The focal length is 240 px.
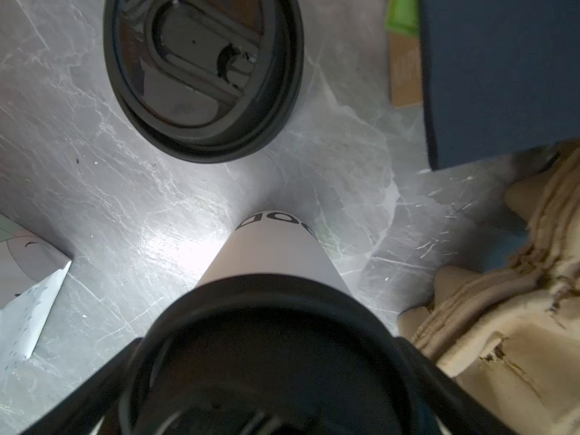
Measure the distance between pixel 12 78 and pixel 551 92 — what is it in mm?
264

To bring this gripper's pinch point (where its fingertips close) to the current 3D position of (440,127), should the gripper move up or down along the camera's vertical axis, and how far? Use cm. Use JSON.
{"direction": "up", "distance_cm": 7.5}

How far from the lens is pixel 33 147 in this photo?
14.6cm

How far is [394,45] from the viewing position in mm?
135

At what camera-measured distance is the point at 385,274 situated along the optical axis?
18.8 cm

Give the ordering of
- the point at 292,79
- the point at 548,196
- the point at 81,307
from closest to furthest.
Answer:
the point at 292,79
the point at 548,196
the point at 81,307

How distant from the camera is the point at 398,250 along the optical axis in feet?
0.60

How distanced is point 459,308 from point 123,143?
216 mm

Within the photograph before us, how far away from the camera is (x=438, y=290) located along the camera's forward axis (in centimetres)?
17.5

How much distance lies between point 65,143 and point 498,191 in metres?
0.29

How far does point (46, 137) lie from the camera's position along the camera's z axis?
0.475ft

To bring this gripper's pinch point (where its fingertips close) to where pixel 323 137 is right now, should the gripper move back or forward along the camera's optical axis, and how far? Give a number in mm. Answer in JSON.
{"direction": "forward", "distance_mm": 60}

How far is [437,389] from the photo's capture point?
0.07 m

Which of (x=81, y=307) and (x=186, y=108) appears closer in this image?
(x=186, y=108)

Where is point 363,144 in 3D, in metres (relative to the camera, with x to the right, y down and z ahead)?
(0.046, -0.044, 0.158)

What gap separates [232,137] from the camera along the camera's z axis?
10.4 cm

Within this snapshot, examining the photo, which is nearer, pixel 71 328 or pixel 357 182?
pixel 357 182

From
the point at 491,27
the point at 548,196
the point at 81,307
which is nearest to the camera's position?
the point at 491,27

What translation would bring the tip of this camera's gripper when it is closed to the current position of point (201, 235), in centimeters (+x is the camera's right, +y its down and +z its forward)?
(-5.4, -3.6, 7.6)

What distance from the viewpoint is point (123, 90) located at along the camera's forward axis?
0.09 m

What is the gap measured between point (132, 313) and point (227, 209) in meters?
0.12

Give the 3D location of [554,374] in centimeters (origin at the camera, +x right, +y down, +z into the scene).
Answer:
(15.6, 8.7, 16.3)

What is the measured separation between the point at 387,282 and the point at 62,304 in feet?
0.85

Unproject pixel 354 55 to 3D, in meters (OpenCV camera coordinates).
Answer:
(0.037, -0.087, 0.142)

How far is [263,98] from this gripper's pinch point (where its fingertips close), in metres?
0.09

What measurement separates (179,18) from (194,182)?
91mm

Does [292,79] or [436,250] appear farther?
[436,250]
